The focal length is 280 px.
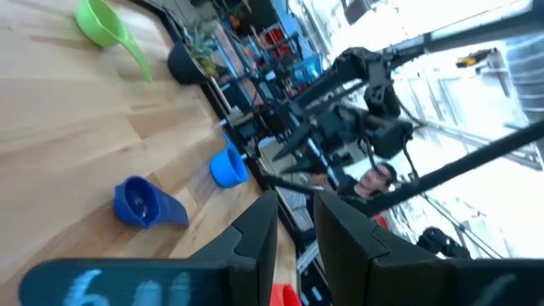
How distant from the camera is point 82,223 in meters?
0.24

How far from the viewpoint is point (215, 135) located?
660 millimetres

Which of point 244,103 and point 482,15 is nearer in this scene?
point 244,103

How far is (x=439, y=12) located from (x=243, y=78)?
2.47 meters

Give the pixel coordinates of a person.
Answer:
(377, 178)

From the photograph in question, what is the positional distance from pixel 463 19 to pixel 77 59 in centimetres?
280.9

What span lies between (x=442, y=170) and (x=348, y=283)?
75.7cm

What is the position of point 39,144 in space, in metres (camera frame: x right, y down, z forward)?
(-0.202, -0.009, 0.235)

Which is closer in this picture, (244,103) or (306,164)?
(306,164)

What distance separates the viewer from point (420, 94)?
427.6 cm

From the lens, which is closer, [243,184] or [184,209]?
[184,209]

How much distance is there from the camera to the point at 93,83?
13.27 inches

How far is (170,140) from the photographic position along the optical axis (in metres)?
0.45

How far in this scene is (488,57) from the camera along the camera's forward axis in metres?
2.99

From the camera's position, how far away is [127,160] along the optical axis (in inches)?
12.93

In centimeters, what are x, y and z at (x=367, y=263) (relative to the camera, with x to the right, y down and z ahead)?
(2.1, 2.4, 6.1)

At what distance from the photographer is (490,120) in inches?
128.41

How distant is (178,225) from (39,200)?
0.17m
